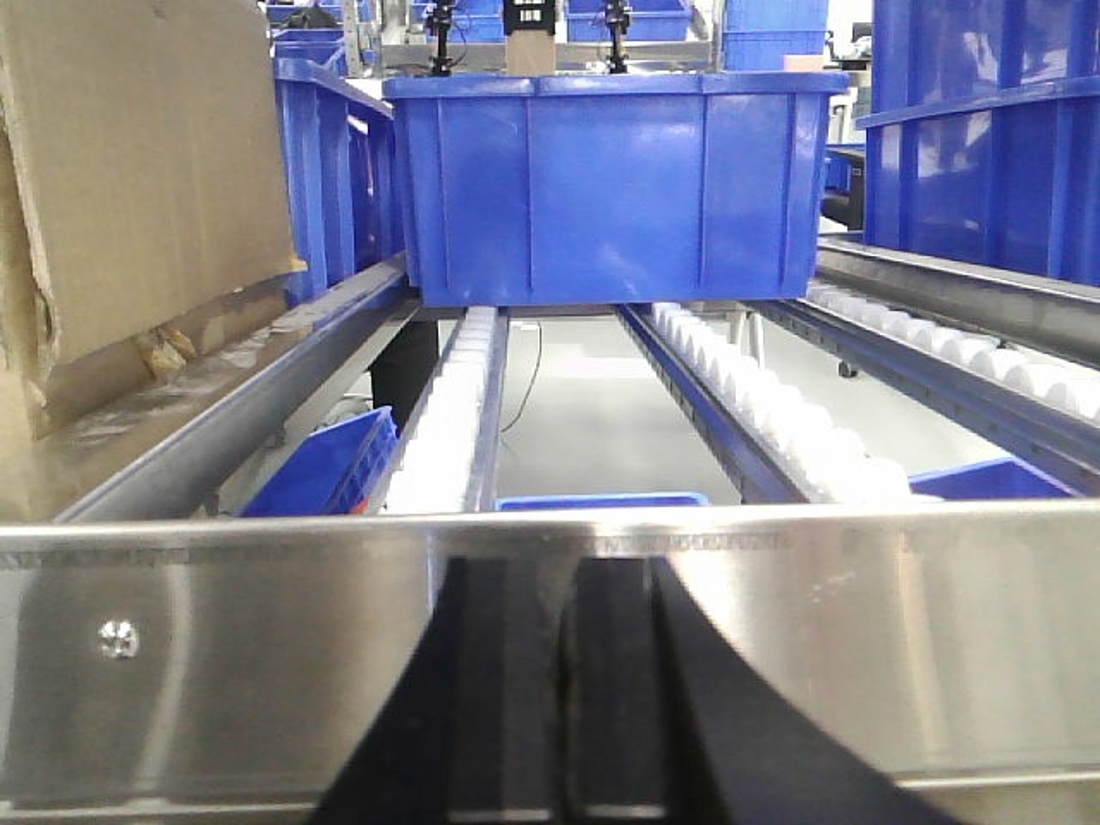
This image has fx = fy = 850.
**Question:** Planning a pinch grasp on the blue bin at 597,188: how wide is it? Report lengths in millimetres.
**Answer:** About 174 millimetres, judging by the image.

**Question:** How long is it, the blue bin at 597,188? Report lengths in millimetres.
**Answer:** Somewhere around 334 millimetres.

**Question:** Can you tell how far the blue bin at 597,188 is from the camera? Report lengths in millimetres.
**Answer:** Around 670 millimetres.

